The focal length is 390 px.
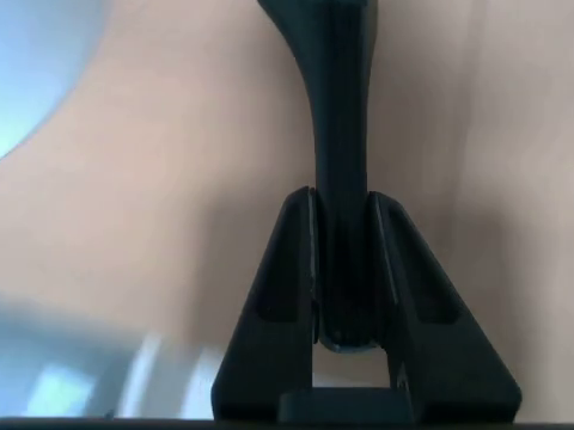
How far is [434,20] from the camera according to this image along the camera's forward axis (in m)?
0.170

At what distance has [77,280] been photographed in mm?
168

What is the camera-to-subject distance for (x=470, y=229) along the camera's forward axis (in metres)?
0.148

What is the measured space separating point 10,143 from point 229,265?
0.103 meters

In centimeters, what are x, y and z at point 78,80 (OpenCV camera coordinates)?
(-8.8, -5.7, 17.2)

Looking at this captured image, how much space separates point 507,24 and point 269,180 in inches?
4.93

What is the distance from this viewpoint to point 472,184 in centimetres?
15.3

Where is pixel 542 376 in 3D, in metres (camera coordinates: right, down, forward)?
(0.091, 0.058, 0.134)

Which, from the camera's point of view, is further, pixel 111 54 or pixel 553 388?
pixel 111 54

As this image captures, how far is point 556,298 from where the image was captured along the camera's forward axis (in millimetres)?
137

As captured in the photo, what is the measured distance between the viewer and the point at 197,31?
18.1cm

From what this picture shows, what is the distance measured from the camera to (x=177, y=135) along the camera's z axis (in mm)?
176

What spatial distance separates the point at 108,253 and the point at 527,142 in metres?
0.179

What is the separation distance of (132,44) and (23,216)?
89 mm

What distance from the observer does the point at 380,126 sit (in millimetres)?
162

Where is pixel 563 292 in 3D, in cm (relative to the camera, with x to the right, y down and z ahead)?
(10.2, 2.9, 13.7)

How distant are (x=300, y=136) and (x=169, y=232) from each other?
0.222 ft

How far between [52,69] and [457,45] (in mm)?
170

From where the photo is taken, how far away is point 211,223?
6.43 inches
